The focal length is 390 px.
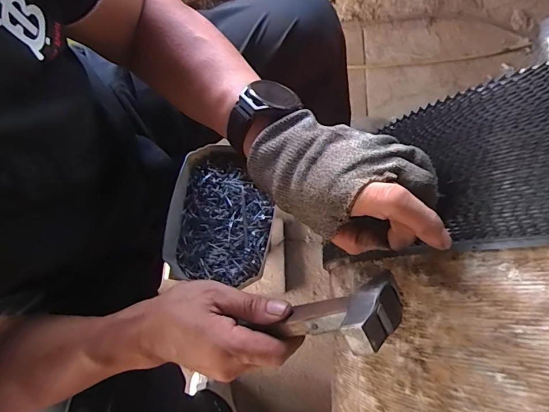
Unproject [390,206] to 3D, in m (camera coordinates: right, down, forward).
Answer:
(0.073, 0.001, 0.243)

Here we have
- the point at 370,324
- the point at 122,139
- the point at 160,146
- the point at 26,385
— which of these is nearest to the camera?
the point at 370,324

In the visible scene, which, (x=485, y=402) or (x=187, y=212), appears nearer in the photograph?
(x=485, y=402)

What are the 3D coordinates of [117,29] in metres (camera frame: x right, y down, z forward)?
(-0.151, -0.171, 0.376)

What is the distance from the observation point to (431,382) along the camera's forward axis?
293 mm

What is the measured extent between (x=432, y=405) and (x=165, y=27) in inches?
15.28

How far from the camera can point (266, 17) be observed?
492 millimetres

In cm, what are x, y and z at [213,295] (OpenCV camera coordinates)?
(-5.1, 7.4, 32.3)

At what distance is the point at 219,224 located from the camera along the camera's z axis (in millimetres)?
524

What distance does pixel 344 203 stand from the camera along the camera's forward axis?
26.2 centimetres

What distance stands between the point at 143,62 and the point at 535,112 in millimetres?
348

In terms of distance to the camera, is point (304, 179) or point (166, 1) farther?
point (166, 1)

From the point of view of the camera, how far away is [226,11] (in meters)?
0.503

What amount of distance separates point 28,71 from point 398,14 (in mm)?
1014

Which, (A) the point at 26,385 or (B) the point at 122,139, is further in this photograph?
(B) the point at 122,139

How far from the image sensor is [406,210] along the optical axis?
24.0cm

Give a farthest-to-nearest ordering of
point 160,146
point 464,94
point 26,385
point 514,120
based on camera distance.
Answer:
point 160,146, point 26,385, point 464,94, point 514,120

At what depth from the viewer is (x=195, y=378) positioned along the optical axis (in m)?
0.785

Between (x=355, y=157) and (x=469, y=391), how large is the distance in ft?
0.590

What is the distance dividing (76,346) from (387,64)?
3.125 feet

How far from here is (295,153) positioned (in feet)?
0.983

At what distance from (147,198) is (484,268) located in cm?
41.4

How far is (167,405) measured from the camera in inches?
17.56
